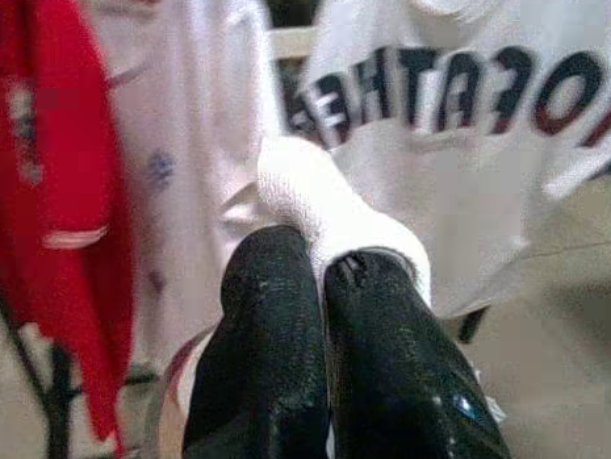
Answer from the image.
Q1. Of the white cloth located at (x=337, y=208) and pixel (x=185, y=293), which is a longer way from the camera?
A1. The farther one is pixel (x=185, y=293).

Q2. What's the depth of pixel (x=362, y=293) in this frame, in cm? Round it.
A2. Pixel (x=362, y=293) sits about 7 cm away.

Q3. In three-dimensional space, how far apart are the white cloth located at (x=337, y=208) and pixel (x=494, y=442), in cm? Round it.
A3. It comes to 4 cm.

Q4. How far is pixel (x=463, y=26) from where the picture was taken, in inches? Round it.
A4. Around 25 in.

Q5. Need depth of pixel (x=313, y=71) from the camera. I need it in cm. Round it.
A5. Pixel (x=313, y=71) sits about 71 cm away.

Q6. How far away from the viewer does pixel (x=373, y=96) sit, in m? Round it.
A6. 0.73 m or so.

